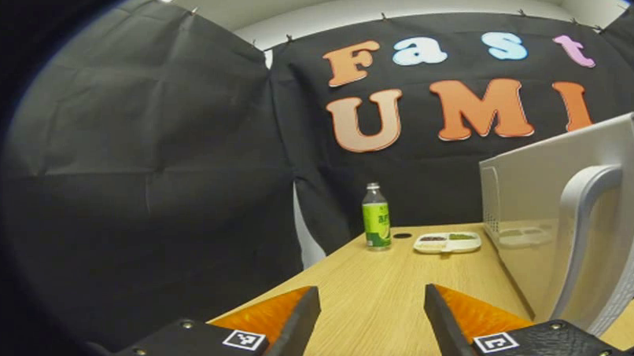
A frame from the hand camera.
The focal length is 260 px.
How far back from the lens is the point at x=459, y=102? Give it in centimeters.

77.7 cm.

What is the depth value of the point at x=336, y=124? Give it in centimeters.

104.6 cm.

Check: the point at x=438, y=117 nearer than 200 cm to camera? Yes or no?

Yes.

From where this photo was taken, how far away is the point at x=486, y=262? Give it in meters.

0.387 m.

